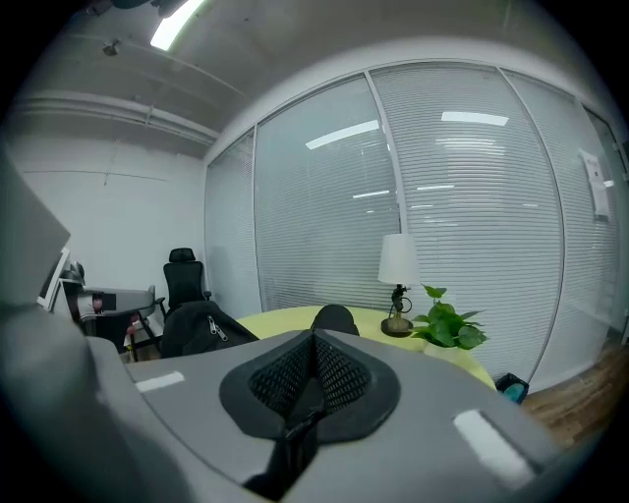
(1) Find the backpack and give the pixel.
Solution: (196, 330)
